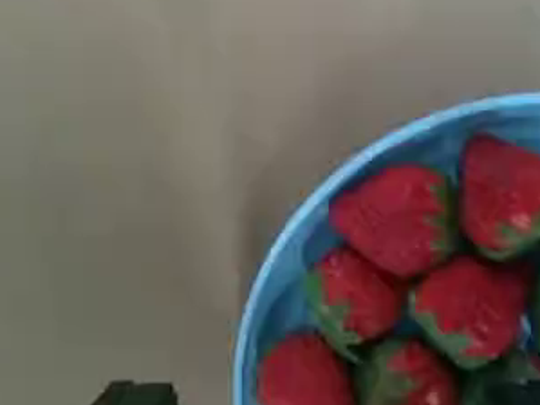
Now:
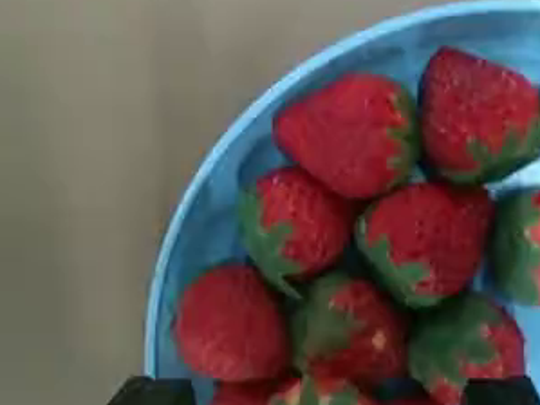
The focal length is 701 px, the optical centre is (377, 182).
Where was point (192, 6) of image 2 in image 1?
[255, 105]
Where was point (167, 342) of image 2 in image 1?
[252, 403]
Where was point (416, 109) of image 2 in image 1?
[455, 195]
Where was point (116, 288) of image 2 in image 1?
[206, 350]
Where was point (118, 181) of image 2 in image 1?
[202, 259]
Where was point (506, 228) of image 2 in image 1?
out of view
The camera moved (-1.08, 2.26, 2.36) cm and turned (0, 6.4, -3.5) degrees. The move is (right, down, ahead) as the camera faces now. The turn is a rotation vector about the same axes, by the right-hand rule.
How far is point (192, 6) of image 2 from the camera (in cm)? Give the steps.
Same point in image 1: (255, 105)
Lens distortion: small
Corrected for the turn = (255, 105) rotated by (0, -6.4, 3.5) degrees = (178, 93)
Shift in y = 93 - 6 = 87 px
Pixels from centre = 93 - 182 = -89 px
Depth = (focal length · move down - pixels from centre · move ahead) / shift = (701 · 2.26 - (-89) · 2.36) / 87 = (1584.26 - (-210.04)) / 87 = 1794.3 / 87 = 20.6 cm
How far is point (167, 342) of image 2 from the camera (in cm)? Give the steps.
Same point in image 1: (252, 403)
Lens distortion: small
Corrected for the turn = (252, 403) rotated by (0, -6.4, 3.5) degrees = (155, 398)
Shift in y = 398 - 342 = 56 px
Pixels from centre = 398 - 182 = 216 px
Depth = (focal length · move down - pixels from centre · move ahead) / shift = (701 · 2.26 - 216 · 2.36) / 56 = (1584.26 - 509.76) / 56 = 1074.5 / 56 = 19.2 cm
